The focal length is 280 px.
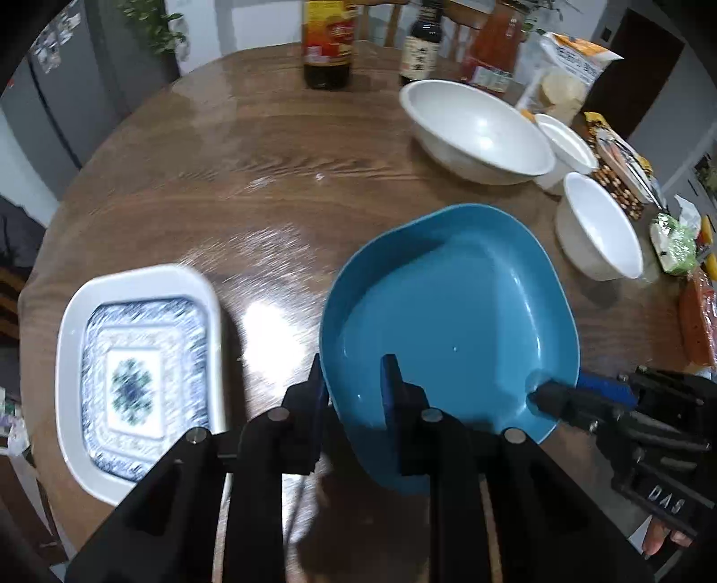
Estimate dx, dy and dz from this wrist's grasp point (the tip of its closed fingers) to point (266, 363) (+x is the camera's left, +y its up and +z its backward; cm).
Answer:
(5.2, -0.4, -1.5)

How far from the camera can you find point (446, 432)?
68 mm

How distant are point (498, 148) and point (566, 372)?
22.0 cm

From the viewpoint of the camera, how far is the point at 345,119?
24.3 cm

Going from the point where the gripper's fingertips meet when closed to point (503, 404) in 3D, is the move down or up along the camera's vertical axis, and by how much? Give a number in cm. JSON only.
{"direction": "down", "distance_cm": 2.5}

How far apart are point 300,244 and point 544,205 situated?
0.244 metres

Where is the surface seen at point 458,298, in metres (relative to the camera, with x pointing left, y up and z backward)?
(-0.051, -0.002, -0.137)

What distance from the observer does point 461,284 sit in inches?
5.47

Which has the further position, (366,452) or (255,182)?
(255,182)

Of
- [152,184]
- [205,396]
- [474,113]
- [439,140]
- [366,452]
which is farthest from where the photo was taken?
[474,113]

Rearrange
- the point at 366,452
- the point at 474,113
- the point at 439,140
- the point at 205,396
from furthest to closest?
the point at 474,113 > the point at 439,140 > the point at 205,396 > the point at 366,452

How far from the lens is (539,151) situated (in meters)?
0.188

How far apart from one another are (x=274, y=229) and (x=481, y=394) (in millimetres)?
166

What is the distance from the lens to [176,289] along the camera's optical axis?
0.453 feet

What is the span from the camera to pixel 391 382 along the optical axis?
9.5 centimetres

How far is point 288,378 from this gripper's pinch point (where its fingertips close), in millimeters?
42

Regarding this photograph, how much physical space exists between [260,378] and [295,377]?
20 millimetres

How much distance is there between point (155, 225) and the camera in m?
0.175

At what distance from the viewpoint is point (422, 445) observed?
69mm

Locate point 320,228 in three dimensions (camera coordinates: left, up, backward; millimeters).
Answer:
(27, 45, -185)

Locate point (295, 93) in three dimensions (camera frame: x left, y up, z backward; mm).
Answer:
(80, 245, -265)

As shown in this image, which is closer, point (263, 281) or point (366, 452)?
point (366, 452)

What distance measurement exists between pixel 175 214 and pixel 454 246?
0.207m

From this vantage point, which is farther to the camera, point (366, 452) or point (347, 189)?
point (347, 189)

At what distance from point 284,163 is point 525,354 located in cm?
22.7

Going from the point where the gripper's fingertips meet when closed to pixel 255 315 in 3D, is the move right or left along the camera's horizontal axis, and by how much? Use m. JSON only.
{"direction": "left", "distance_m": 0.062}

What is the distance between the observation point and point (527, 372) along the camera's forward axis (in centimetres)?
13.1
